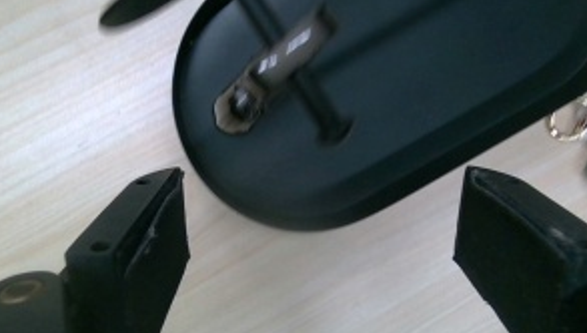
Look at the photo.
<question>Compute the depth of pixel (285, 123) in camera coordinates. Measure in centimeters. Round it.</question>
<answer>About 26cm.</answer>
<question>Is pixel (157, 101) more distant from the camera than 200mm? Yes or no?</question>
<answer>Yes.</answer>
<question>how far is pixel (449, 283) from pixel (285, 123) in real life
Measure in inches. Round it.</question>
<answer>About 6in.</answer>
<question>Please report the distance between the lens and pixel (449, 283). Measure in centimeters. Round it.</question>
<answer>About 30cm.</answer>
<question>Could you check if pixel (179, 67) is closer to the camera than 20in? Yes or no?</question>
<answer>Yes.</answer>
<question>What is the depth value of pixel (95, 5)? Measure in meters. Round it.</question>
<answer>About 0.24m.</answer>
